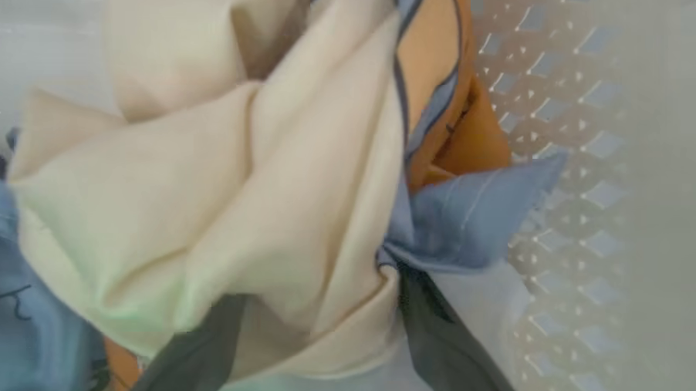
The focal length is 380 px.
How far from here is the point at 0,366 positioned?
0.300 ft

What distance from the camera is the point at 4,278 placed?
9.8cm

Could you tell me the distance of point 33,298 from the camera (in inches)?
3.97

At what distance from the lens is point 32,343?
9.7 centimetres

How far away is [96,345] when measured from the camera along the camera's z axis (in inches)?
4.62

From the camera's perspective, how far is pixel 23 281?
101mm

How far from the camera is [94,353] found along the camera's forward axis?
11.5 centimetres
